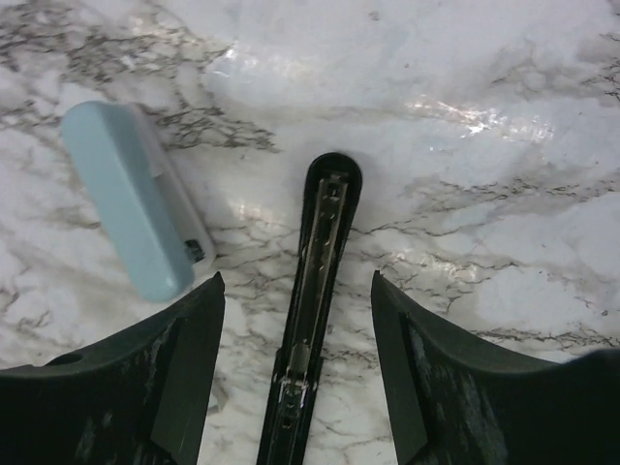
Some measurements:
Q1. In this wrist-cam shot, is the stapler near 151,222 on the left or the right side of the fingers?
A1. Left.

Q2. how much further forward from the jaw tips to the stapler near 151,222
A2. 4.3 cm.

